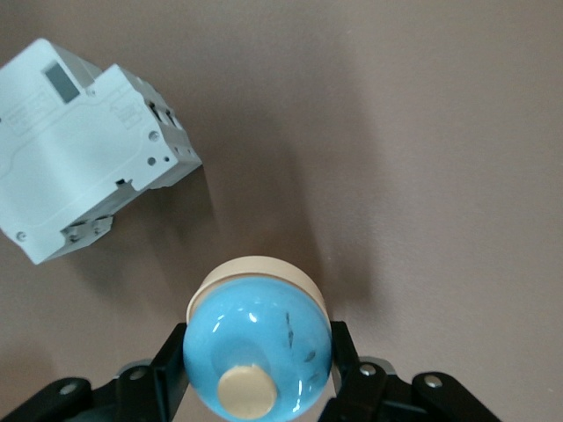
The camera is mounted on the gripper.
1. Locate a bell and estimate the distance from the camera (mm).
x=258, y=339, 116 mm
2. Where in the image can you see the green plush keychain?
This photo doesn't show any green plush keychain.
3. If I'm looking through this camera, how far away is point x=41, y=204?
131 mm
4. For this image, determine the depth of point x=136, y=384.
106 mm
